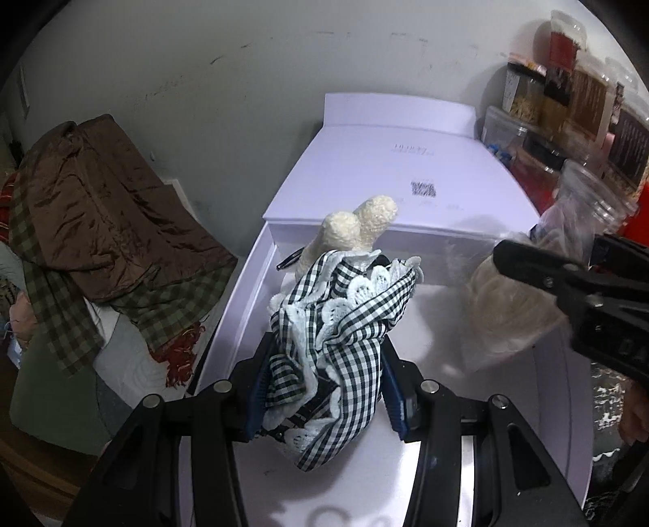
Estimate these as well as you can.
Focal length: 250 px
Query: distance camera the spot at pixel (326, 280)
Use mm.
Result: 93 millimeters.
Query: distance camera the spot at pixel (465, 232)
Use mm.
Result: 141 millimeters.
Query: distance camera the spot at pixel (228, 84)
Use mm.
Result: 324 millimeters.
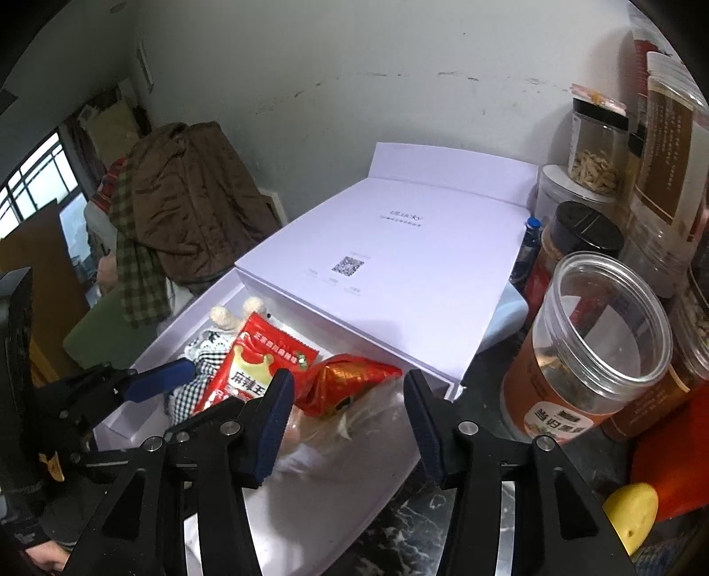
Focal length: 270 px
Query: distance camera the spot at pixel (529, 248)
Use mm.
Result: 208 millimeters.
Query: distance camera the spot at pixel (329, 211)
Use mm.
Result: 285 millimeters.
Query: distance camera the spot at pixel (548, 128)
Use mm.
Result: 181 millimeters.
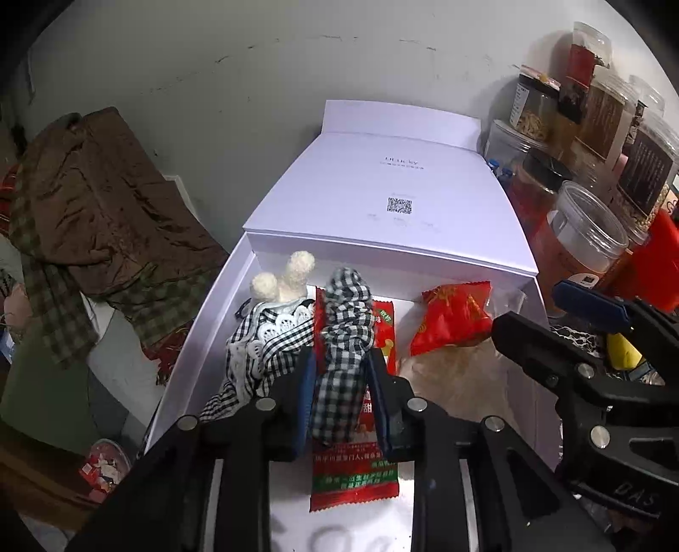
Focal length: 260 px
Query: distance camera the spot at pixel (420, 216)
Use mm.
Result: 184 millimeters.
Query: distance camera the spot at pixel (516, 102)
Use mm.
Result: 204 millimeters.
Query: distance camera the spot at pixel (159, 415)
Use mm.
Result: 104 millimeters.
